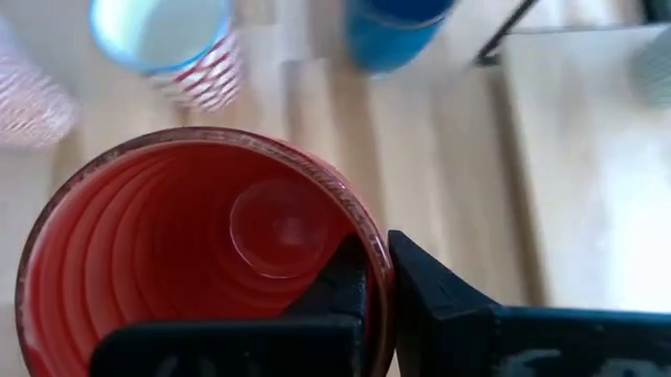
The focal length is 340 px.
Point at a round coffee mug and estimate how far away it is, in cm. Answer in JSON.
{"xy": [192, 229], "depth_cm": 13.3}
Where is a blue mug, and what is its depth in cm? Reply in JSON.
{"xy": [392, 26], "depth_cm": 24.6}
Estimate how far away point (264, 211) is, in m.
0.144
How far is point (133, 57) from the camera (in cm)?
22.1
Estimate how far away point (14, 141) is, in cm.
26.9
